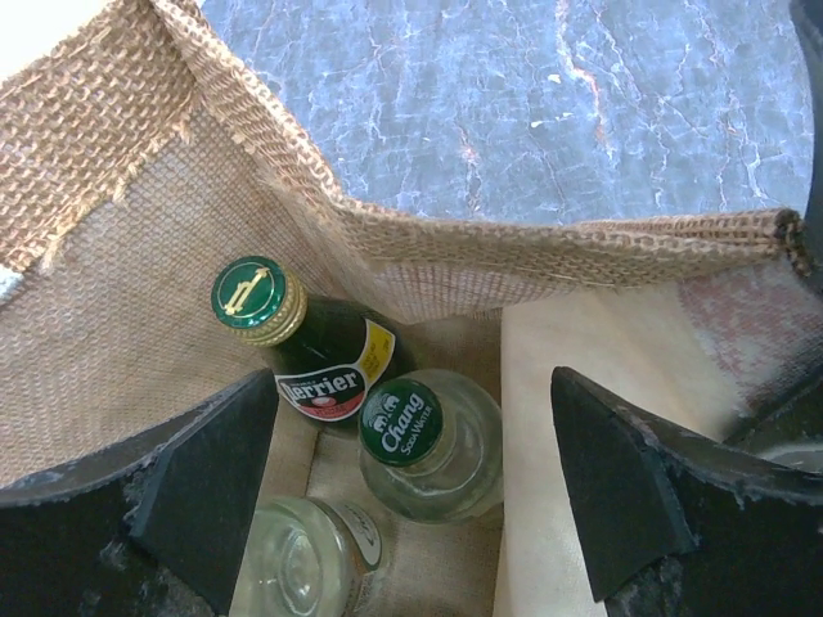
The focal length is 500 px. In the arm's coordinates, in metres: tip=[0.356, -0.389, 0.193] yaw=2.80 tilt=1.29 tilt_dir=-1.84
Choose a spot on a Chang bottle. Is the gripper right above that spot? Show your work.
Chang bottle: at (401, 422)
Where the gripper would land: (414, 375)
Offset right in the image ≈ -0.004 m
Offset up in the image ≈ -0.014 m
Image right, in the arm's axes = (cos(yaw), sin(yaw)) = (cos(2.80), sin(2.80)) = (-0.942, 0.335)
Image up, in the arm's axes = (-sin(yaw), cos(yaw)) = (-0.335, -0.942)
Move = offset right × image right + offset up × image up = -0.004 × (-0.942, 0.335) + (-0.014) × (-0.335, -0.942) = (0.008, 0.012) m
New position = tip + move = (0.356, -0.389) + (0.008, 0.012) = (0.364, -0.377) m
Distance to move = √(0.008² + 0.012²) = 0.014 m
Lined up (within 0.02 m)? 0.014 < 0.02, so yes
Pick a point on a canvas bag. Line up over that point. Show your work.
Canvas bag: at (117, 284)
Where the gripper would land: (414, 375)
Offset right in the image ≈ -0.075 m
Offset up in the image ≈ 0.020 m
Image right, in the arm's axes = (cos(yaw), sin(yaw)) = (cos(2.80), sin(2.80)) = (-0.942, 0.335)
Image up, in the arm's axes = (-sin(yaw), cos(yaw)) = (-0.335, -0.942)
Move = offset right × image right + offset up × image up = -0.075 × (-0.942, 0.335) + 0.020 × (-0.335, -0.942) = (0.064, -0.044) m
New position = tip + move = (0.356, -0.389) + (0.064, -0.044) = (0.420, -0.433) m
Distance to move = √(0.064² + (-0.044)²) = 0.078 m
Lined up before moving (within 0.02 m)? 0.078 ≥ 0.02, so no
